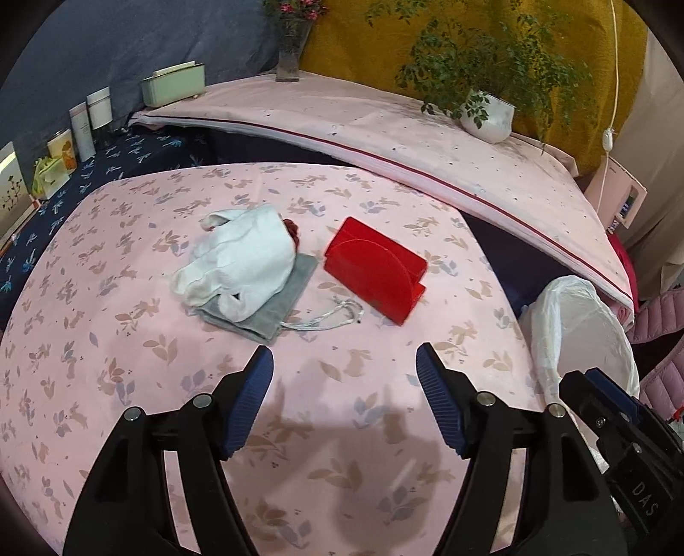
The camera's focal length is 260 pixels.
> Which one's further back, the red folded paper box at x=376, y=269 or the potted plant at x=491, y=115?
The potted plant.
> Depth check: which is nearer the camera, the crumpled white cloth at x=243, y=261 or the green box at x=172, y=86?
The crumpled white cloth.
> Find the distance between the flower vase at x=290, y=59 and the camera.
Around 745 millimetres.
